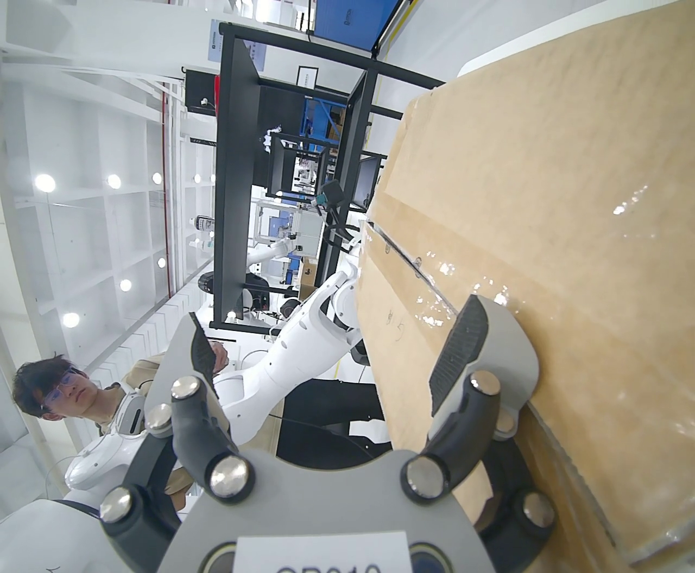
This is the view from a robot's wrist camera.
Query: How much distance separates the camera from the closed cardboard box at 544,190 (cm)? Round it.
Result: 10 cm
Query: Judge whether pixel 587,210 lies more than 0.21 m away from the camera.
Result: no
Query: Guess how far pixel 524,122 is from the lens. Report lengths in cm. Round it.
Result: 12 cm
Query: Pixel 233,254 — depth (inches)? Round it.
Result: 32 in
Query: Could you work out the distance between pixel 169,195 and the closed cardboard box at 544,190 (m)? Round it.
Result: 5.49 m
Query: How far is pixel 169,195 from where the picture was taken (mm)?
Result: 4415 mm
